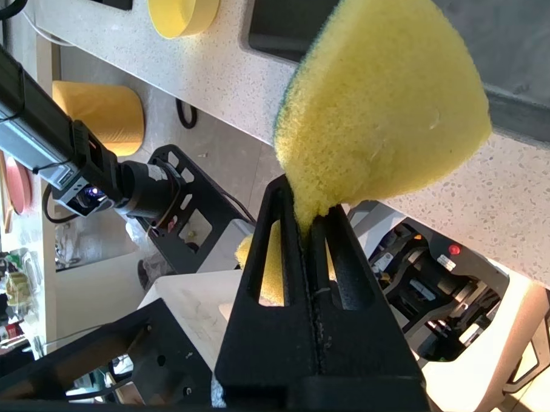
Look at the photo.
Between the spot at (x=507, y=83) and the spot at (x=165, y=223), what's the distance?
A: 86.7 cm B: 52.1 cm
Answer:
B
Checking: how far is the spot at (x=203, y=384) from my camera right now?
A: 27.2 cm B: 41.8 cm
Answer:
A
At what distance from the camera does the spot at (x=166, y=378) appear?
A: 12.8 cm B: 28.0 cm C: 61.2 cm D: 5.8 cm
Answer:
B
